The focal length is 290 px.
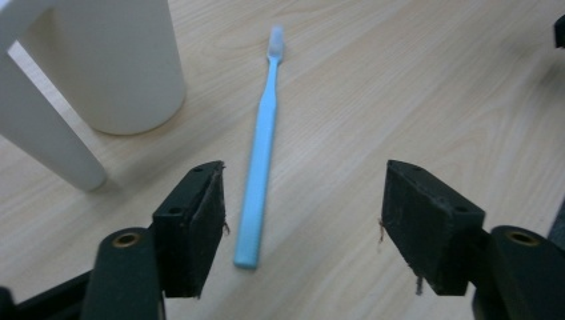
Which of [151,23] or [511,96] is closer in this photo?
[151,23]

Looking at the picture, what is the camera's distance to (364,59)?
243 millimetres

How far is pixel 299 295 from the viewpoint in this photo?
14.3 cm

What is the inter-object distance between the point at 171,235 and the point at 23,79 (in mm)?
89

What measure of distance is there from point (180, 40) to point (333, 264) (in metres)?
0.206

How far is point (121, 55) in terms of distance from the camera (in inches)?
5.35

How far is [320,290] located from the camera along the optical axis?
14.5cm

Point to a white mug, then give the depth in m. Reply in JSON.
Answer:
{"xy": [111, 60], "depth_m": 0.136}

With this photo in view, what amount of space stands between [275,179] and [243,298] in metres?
0.068

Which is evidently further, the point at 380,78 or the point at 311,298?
the point at 380,78

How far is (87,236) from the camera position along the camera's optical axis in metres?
0.149

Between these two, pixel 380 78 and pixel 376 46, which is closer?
pixel 380 78

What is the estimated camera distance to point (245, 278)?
145 millimetres

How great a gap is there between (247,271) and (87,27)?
0.131 meters

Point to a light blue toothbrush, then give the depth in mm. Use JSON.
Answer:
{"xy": [261, 151], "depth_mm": 178}

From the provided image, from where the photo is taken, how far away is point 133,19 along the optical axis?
128 mm

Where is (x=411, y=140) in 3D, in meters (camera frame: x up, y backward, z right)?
(0.014, -0.202, 0.090)

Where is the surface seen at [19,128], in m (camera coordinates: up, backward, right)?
(0.012, -0.109, -0.100)

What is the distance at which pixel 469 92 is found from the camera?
234 millimetres
